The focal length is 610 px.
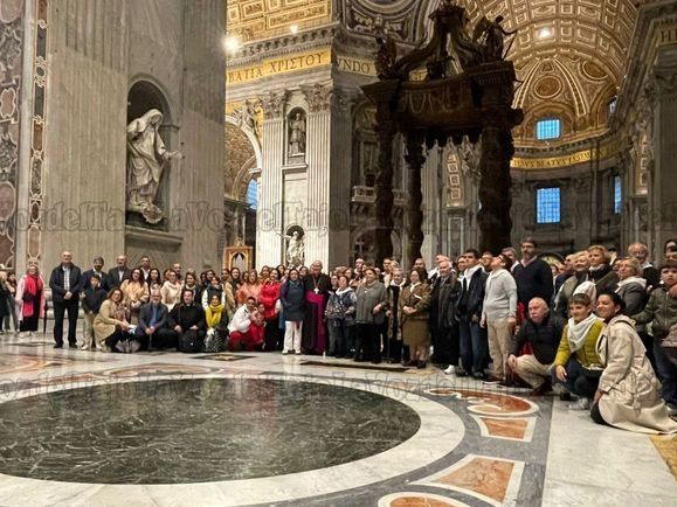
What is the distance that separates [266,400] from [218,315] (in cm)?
414

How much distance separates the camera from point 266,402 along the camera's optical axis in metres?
5.09

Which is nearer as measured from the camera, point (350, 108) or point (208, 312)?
point (208, 312)

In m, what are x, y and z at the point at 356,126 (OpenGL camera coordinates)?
(0.69, 4.99, -24.09)

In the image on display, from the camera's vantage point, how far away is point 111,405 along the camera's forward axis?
4.81m

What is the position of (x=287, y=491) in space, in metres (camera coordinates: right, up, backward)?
(-0.25, -1.14, -2.92)

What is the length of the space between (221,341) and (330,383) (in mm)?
3373

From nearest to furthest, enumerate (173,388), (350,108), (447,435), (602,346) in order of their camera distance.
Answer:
(447,435) < (602,346) < (173,388) < (350,108)

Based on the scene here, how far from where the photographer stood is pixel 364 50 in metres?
23.9

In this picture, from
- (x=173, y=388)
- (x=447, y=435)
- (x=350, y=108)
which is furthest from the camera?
(x=350, y=108)

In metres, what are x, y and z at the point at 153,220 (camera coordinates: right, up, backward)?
(-3.79, 0.68, -12.48)

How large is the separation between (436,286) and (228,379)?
2925mm

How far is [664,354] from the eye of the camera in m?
5.22

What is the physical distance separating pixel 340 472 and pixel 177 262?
10.6 meters

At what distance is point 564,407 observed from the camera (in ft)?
17.2

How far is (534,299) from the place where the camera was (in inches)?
235

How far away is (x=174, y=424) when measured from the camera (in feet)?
13.9

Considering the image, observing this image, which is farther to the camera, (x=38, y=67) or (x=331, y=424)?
(x=38, y=67)

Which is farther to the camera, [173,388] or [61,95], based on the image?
[61,95]

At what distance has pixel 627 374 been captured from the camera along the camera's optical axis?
4622 mm

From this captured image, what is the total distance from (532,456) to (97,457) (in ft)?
8.23

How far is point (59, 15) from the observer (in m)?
10.6

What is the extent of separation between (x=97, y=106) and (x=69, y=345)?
179 inches
